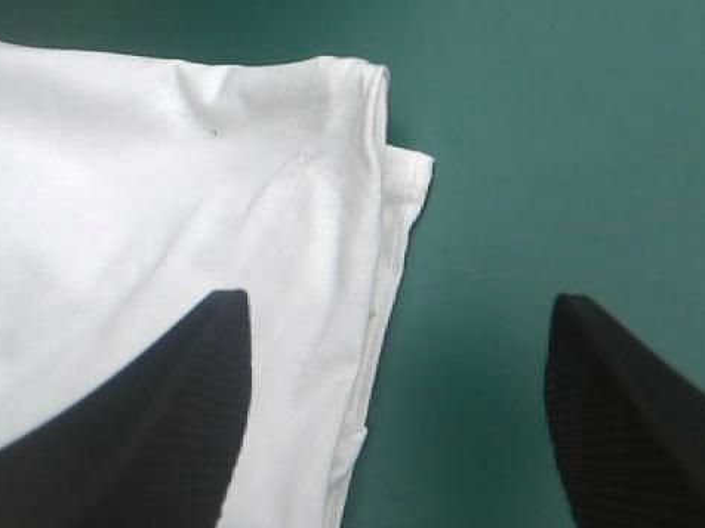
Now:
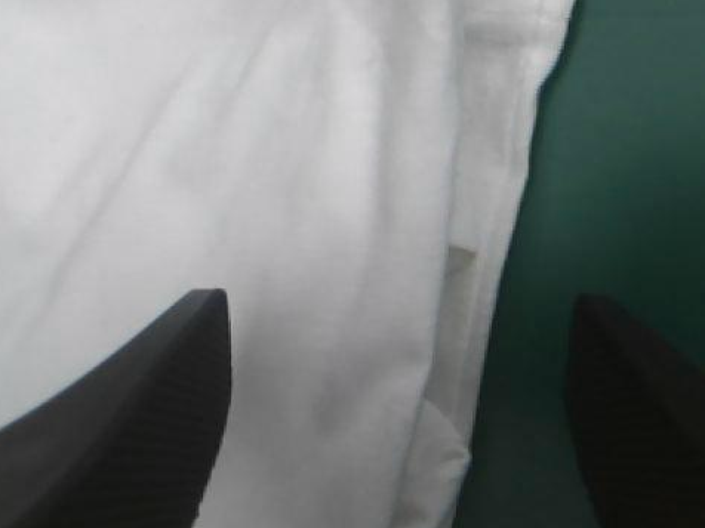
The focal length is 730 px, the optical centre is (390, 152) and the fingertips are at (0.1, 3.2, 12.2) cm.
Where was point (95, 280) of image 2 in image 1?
[131, 331]
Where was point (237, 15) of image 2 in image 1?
[239, 172]
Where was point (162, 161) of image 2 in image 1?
[189, 255]
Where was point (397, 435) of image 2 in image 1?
[342, 401]
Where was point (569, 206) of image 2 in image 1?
[424, 291]
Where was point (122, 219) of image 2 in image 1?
[158, 290]
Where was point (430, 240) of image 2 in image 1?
[365, 299]
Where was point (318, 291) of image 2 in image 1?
[299, 325]
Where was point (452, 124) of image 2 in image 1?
[378, 241]
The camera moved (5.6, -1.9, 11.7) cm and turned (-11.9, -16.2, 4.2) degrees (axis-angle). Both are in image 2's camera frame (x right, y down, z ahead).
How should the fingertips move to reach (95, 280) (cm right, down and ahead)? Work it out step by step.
Match in image 1: (131, 331)
Lens distortion: small
With the camera's turn undone = (131, 331) rotated by (11.9, 16.2, -4.2) degrees = (359, 179)
Parallax in x = 359 − 95 = 264 px
Pixels from centre = 359 − 390 = -31 px
Depth = (focal length × move right − pixels from centre × move ahead) / parallax = (730 × 5.6 − (-31) × 11.7) / 264 = (4088 − (-362.7)) / 264 = 4450.7 / 264 = 16.9 cm
Right of the camera = (x − centre x) × depth / focal length = (95 − 390) × 16.9 / 730 = -6.8 cm
Down from the camera = (y − centre y) × depth / focal length = (280 − 152) × 16.9 / 730 = 3.0 cm
Offset = (right, down, depth) − fingertips = (-6.8, 3.0, 16.9) − (0.1, 3.2, 12.2) = (-6.9, -0.2, 4.7) cm
Would the fingertips close on that exact spot? no
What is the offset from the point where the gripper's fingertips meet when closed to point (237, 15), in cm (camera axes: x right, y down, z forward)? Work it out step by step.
Match in image 1: (239, 172)
Lens distortion: small
With the camera's turn undone = (239, 172) rotated by (11.9, 16.2, -4.2) degrees = (444, 23)
Parallax in x = 444 − 237 = 207 px
Pixels from centre = 444 − 390 = 54 px
Depth = (focal length × move right − pixels from centre × move ahead) / parallax = (730 × 5.6 − 54 × 11.7) / 207 = (4088 − 631.8) / 207 = 3456.2 / 207 = 16.7 cm
Right of the camera = (x − centre x) × depth / focal length = (237 − 390) × 16.7 / 730 = -3.5 cm
Down from the camera = (y − centre y) × depth / focal length = (15 − 152) × 16.7 / 730 = -3.1 cm
Offset = (right, down, depth) − fingertips = (-3.5, -3.1, 16.7) − (0.1, 3.2, 12.2) = (-3.6, -6.3, 4.5) cm
Would the fingertips close on that exact spot? no
